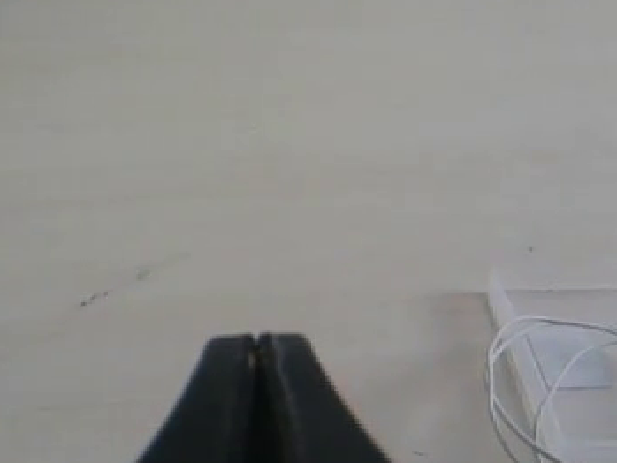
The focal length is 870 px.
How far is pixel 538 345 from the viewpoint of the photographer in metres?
0.37

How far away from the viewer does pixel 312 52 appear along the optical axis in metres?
0.55

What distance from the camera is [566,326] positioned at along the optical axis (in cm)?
37.7

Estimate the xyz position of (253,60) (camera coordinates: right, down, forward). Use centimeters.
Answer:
(-3.5, -10.8, 54.4)

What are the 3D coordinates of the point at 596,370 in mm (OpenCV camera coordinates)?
(112, 54, 358)

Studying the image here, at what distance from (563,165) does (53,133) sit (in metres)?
0.28

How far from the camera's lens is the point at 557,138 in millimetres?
485

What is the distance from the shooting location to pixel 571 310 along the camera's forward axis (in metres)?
0.38

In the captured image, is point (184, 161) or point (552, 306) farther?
point (184, 161)

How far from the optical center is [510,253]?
0.41 m

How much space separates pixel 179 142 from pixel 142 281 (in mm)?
111

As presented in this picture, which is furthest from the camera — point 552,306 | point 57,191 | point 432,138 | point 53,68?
point 53,68

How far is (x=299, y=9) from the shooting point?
601 millimetres

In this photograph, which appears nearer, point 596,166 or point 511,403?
point 511,403

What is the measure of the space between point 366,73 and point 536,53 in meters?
0.11

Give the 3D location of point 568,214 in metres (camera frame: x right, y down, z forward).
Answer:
(0.125, -0.009, 0.434)

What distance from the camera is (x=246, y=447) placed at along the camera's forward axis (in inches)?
3.54

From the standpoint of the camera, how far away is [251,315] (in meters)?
0.37

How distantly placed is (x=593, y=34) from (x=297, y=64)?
198 millimetres

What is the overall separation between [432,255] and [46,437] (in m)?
0.19

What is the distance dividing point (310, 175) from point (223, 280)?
0.09m

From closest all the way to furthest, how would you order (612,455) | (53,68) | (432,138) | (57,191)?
(612,455) < (57,191) < (432,138) < (53,68)

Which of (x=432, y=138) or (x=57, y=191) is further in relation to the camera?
(x=432, y=138)
